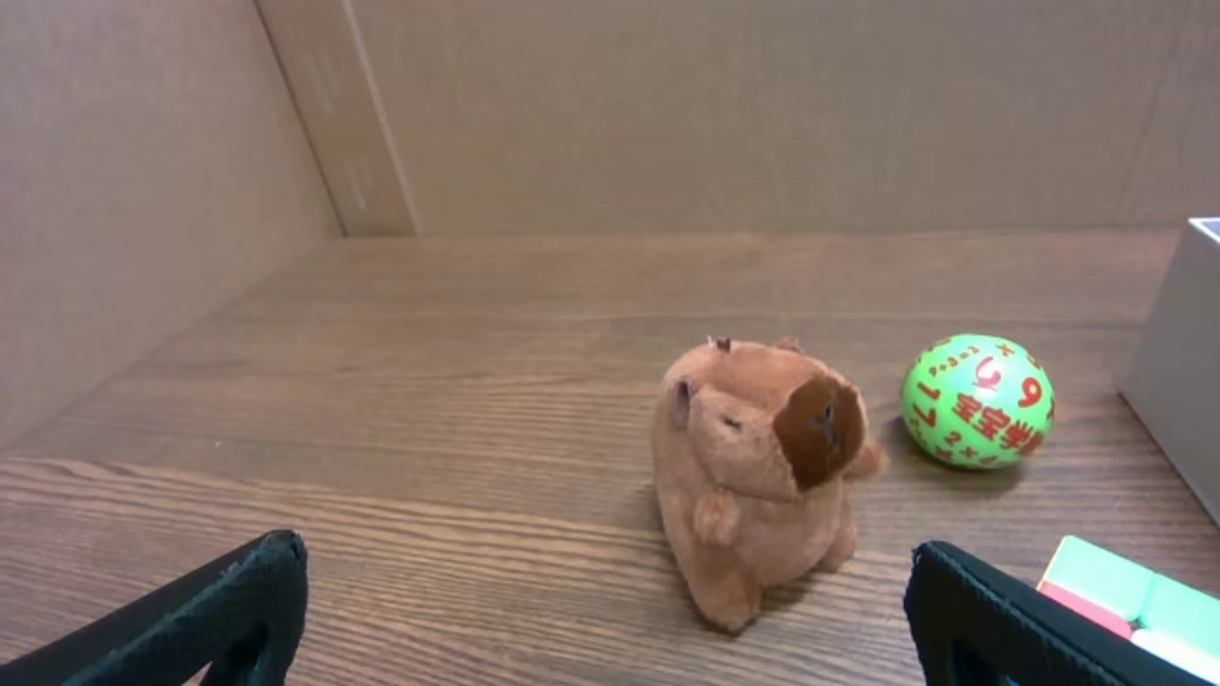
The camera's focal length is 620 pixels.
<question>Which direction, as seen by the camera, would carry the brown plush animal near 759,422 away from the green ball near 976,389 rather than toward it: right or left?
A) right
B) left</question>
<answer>B)</answer>
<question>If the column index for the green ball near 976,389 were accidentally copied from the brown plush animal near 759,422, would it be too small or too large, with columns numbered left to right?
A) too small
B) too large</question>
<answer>A)</answer>
